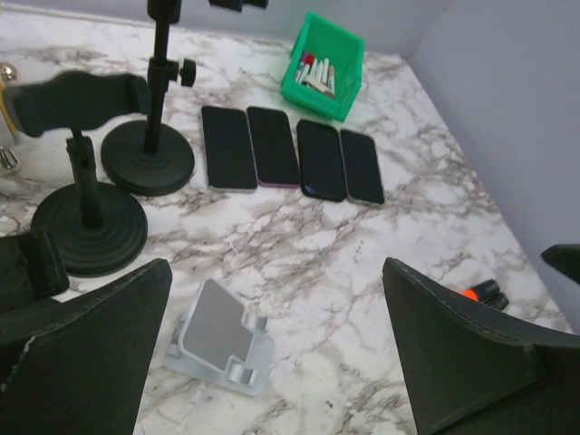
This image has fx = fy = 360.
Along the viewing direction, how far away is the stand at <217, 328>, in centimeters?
29.9 cm
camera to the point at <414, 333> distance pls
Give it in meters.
0.111 m
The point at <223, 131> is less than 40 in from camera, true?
Yep
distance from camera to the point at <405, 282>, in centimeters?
12.0 cm
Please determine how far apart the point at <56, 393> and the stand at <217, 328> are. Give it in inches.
9.0 in
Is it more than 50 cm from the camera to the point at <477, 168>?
Yep
